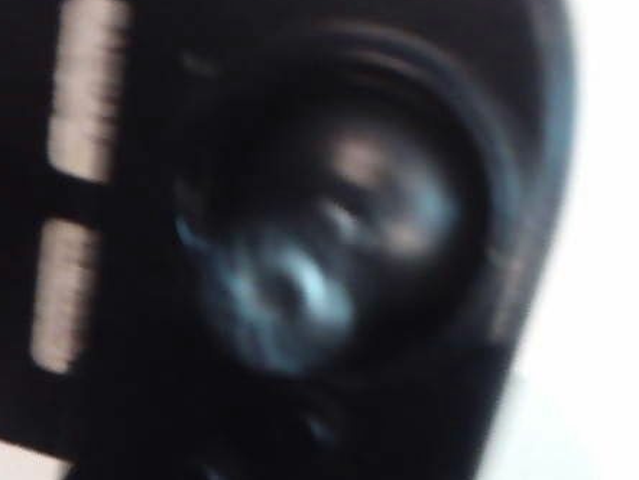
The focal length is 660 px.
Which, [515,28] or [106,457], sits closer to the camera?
[515,28]

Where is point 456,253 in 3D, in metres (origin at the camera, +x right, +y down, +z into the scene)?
(0.015, 0.002, 0.072)

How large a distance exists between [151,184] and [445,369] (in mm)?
40

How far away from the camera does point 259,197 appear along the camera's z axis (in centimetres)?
7.5

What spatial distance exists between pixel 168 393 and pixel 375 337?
0.028m

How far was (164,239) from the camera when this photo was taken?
7.8cm

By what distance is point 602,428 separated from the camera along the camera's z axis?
10.3 cm

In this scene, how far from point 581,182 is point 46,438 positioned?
3.28 inches

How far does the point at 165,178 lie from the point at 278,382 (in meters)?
0.027

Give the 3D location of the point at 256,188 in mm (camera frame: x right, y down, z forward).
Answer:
(-7, -6, 75)

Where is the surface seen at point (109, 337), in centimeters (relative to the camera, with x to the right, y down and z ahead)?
(-2.6, 1.2, 8.2)

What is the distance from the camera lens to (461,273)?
0.237 feet

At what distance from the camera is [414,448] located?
77 mm

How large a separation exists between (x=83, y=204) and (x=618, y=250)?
0.240 ft

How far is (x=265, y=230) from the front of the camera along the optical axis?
75mm

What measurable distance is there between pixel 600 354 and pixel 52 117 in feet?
0.273

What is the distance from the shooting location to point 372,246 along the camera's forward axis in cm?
7.2

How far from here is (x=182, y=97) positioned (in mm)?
74

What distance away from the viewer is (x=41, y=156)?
8.2cm
